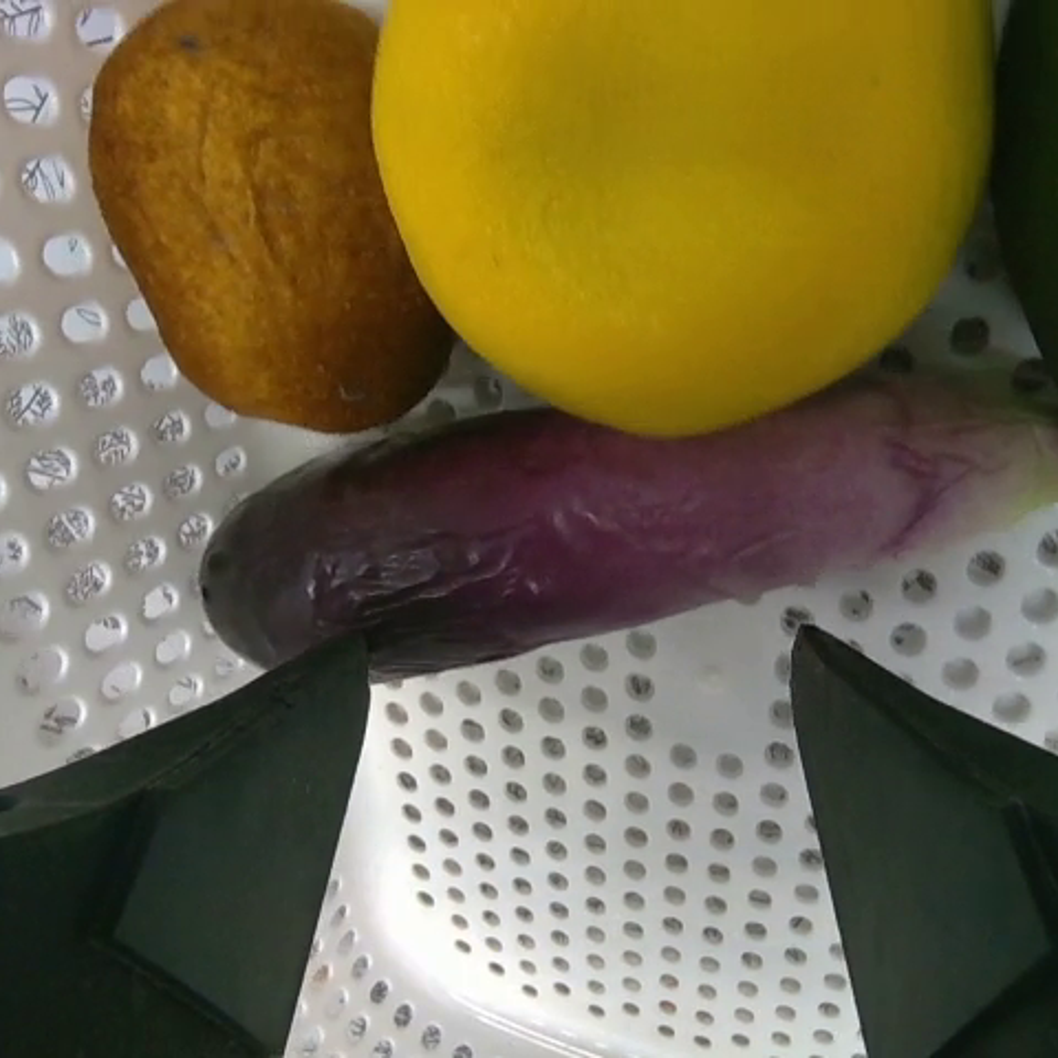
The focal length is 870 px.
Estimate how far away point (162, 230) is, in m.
0.125
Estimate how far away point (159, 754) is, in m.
0.090
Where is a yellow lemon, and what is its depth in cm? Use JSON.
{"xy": [675, 186], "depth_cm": 8.9}
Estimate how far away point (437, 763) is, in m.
0.227
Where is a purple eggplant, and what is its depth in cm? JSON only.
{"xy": [609, 532], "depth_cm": 13.3}
